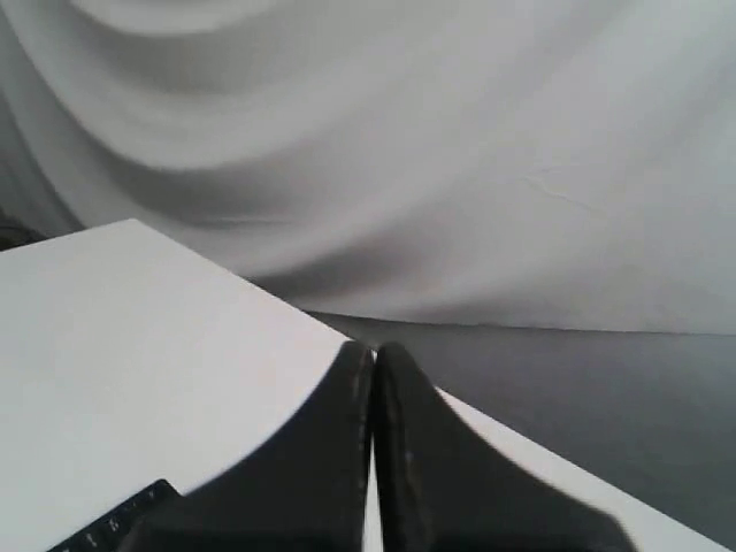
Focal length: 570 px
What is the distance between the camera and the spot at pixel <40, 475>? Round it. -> I'd estimate 55 centimetres.
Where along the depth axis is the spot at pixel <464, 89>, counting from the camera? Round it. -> It's roughly 84 centimetres from the lens.
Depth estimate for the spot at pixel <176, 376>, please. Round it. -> Its depth is about 70 centimetres.
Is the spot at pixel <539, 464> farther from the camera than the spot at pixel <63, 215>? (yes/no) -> No.
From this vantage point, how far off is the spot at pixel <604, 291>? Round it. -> The spot at pixel <604, 291> sits about 80 centimetres away.
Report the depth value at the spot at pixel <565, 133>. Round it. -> It's roughly 77 centimetres from the lens.
